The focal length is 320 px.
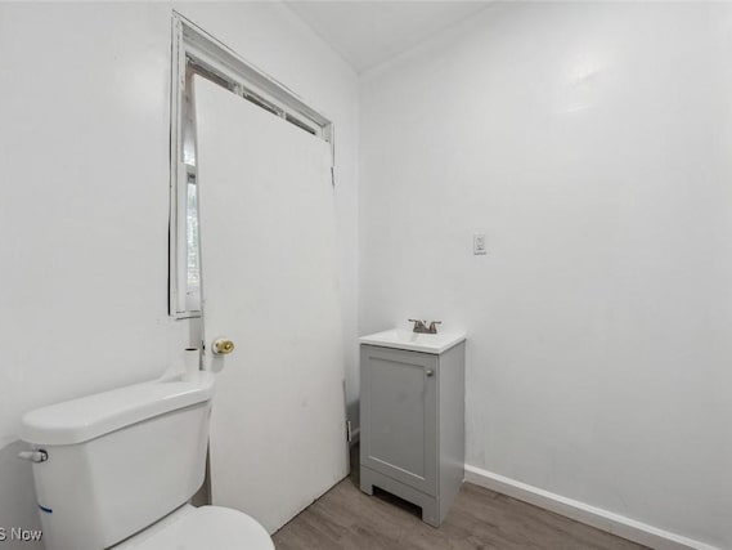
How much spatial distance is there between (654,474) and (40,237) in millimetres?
2300

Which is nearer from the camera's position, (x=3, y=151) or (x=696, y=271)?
(x=3, y=151)

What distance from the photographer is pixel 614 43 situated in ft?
4.37

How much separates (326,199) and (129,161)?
90cm

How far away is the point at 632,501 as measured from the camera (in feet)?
4.21

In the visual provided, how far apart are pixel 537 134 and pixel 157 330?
72.5 inches

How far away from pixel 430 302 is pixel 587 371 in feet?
2.69

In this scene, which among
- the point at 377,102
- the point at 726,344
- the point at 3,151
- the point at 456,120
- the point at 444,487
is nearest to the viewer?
the point at 3,151

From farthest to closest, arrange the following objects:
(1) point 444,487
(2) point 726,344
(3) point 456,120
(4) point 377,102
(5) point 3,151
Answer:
(4) point 377,102 → (3) point 456,120 → (1) point 444,487 → (2) point 726,344 → (5) point 3,151

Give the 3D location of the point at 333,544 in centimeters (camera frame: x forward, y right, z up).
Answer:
(134, -13, -111)

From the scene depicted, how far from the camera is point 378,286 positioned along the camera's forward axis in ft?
6.85

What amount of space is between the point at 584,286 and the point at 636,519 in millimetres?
982

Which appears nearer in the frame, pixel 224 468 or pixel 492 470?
pixel 224 468

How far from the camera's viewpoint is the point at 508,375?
1.60 metres

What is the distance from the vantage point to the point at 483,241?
1671 mm

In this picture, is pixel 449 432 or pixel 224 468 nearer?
pixel 224 468

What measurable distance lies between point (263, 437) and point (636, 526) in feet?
5.23

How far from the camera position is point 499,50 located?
1.63m

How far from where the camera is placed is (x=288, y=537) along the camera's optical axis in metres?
1.38

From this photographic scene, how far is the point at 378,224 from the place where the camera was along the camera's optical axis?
2086 millimetres

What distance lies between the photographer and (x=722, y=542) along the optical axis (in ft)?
3.69

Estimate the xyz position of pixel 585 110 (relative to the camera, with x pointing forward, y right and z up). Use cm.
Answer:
(140, 100, 74)

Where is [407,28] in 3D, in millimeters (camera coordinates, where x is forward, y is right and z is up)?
(1820, 242, 1402)
